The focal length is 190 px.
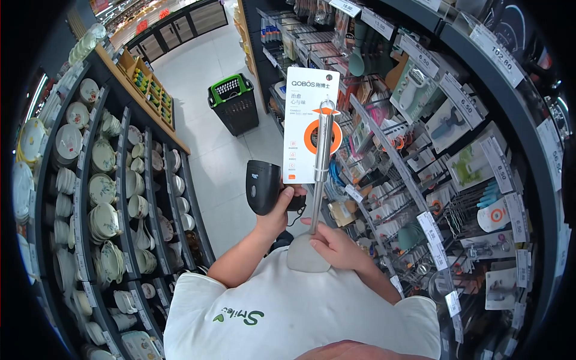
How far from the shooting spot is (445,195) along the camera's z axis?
1.509 feet

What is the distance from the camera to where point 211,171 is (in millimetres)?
1674

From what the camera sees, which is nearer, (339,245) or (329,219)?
(339,245)

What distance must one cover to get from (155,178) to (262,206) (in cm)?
149.6

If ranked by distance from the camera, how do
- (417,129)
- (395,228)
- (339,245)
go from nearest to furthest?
(339,245) → (417,129) → (395,228)

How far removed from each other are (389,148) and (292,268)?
0.400 meters

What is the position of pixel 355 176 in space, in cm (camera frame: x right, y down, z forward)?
(31.4, -2.6, 92.2)

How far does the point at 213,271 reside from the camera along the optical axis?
1.216 feet

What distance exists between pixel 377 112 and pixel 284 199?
481 mm

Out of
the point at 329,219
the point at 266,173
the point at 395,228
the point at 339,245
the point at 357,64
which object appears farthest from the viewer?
the point at 329,219

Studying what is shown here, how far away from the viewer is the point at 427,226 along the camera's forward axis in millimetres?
383

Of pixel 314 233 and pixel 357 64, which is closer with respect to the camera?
pixel 314 233

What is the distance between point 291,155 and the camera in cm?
28.9

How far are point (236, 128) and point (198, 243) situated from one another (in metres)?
1.138

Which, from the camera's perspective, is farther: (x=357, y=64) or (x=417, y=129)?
(x=417, y=129)

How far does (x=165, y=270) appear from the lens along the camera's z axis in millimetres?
780

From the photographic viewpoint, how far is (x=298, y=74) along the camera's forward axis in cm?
22.5

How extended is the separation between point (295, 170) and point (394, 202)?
760 mm

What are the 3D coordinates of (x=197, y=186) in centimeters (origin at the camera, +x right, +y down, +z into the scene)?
(-97.7, 5.2, 165.7)

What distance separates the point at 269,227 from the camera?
0.330m

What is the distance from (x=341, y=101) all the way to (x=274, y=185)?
702 millimetres

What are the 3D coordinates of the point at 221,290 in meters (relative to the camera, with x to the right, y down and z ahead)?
(-0.142, 0.211, 0.291)

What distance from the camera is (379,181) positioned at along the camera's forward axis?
87.8cm
